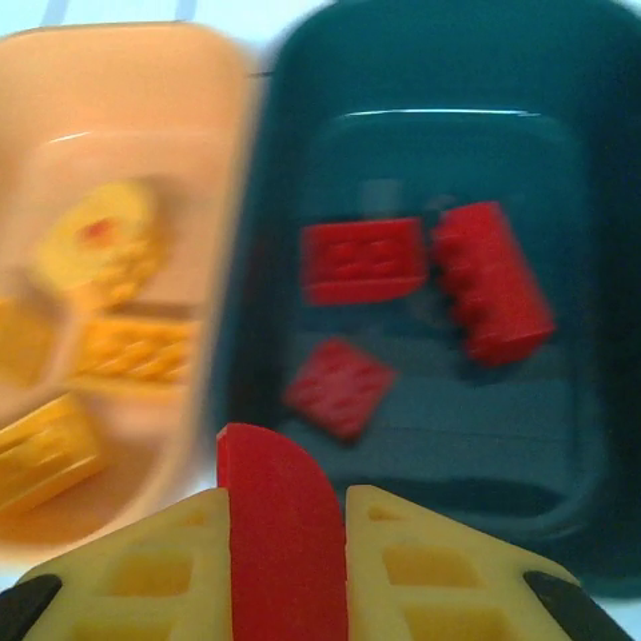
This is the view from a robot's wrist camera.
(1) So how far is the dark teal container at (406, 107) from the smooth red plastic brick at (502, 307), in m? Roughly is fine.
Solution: About 0.14 m, straight-line.
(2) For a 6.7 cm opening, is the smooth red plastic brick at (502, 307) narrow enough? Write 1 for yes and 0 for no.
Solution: 1
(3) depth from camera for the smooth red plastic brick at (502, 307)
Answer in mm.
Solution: Roughly 207 mm.
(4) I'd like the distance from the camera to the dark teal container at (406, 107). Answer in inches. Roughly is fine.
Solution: About 11 in.
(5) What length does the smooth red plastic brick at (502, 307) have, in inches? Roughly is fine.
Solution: I'd say 3 in.
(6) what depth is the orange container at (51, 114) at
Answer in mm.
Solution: Around 299 mm.
